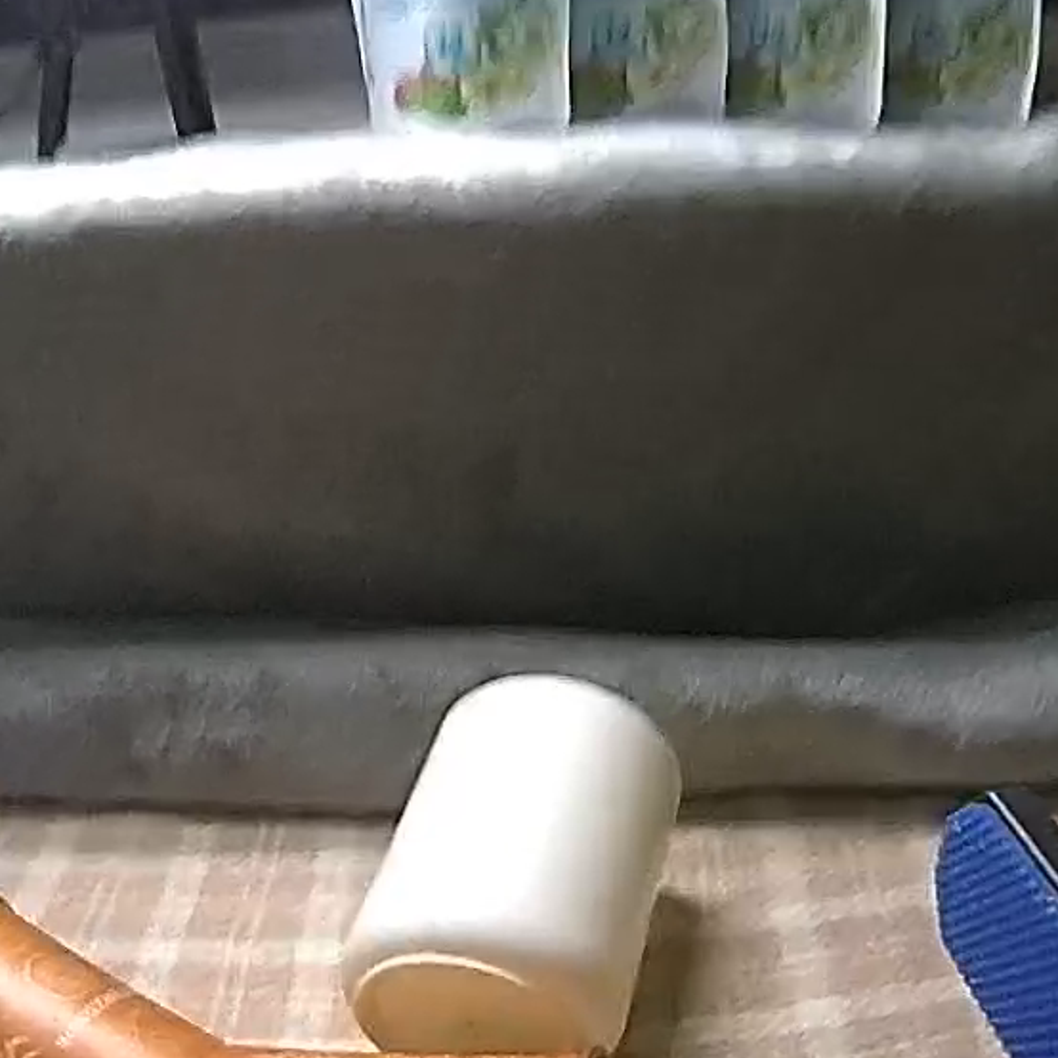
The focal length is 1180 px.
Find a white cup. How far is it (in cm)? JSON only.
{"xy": [505, 917], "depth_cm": 24.3}
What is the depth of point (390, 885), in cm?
26.3
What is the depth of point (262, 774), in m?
0.365
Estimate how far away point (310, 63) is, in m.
1.058
